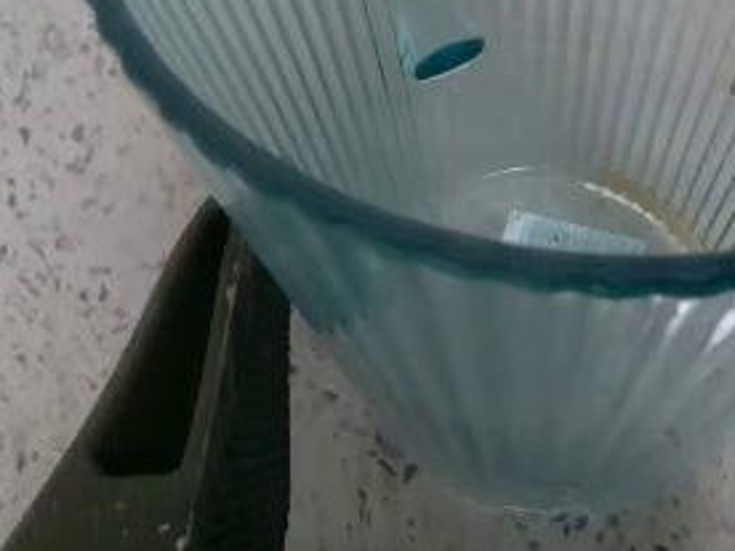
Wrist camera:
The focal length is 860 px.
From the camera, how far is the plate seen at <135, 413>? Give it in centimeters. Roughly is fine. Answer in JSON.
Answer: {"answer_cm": null}
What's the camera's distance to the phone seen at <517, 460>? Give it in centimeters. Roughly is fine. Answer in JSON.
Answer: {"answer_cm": null}
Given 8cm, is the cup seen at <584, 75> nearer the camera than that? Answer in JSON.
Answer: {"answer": false}
